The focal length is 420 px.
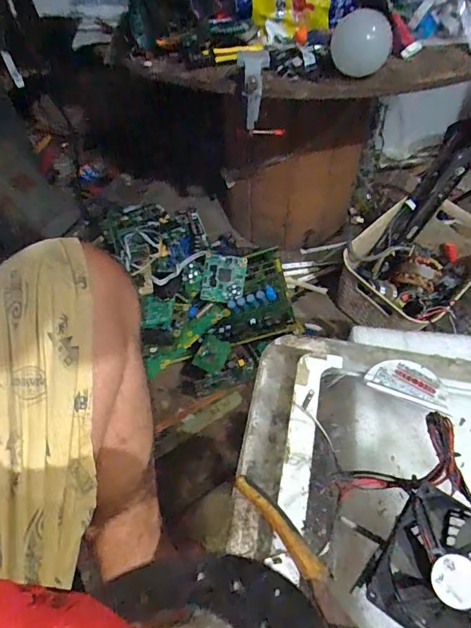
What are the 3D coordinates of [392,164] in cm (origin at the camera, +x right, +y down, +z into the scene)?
(43.0, -40.9, 112.8)

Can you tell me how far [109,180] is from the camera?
48.31 inches

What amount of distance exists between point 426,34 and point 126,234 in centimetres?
61.9

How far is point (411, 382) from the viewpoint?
435mm

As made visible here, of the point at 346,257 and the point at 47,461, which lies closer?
the point at 47,461

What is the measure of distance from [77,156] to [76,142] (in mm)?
68

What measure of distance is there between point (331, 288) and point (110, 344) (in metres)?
0.609

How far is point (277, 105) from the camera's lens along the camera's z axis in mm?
501

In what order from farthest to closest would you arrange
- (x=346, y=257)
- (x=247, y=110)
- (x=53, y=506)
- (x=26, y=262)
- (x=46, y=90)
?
(x=46, y=90) > (x=346, y=257) > (x=247, y=110) > (x=26, y=262) > (x=53, y=506)

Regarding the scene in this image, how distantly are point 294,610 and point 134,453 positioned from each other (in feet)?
0.737

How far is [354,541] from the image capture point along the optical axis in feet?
1.145

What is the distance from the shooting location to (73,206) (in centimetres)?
110.0

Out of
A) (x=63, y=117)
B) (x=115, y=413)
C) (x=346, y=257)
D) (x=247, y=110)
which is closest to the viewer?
(x=115, y=413)

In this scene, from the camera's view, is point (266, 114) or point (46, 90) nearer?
point (266, 114)

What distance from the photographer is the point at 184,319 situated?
0.835m

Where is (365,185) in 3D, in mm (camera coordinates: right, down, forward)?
(350, -348, 1120)

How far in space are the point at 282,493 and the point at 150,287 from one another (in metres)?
0.544

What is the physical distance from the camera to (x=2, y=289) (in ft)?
1.138

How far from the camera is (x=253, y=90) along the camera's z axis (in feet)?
1.488

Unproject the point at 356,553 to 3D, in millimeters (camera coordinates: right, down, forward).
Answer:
(97, 191, 345)

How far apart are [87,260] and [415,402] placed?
1.113 feet

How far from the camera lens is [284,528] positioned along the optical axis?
0.344 metres

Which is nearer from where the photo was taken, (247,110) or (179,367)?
(247,110)
